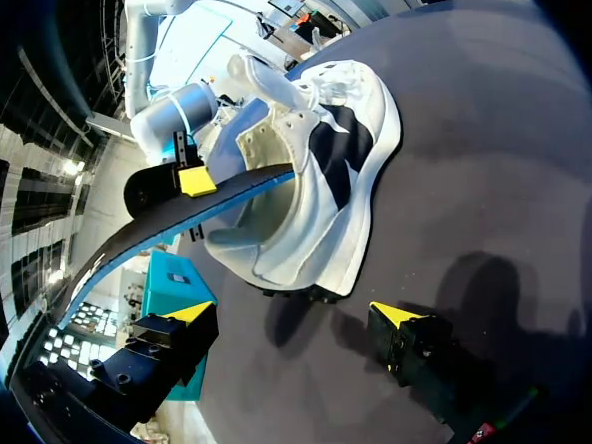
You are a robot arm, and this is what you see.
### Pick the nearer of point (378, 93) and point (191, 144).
point (378, 93)

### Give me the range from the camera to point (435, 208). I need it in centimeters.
about 14.3 centimeters

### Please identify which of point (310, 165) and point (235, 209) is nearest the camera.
point (310, 165)

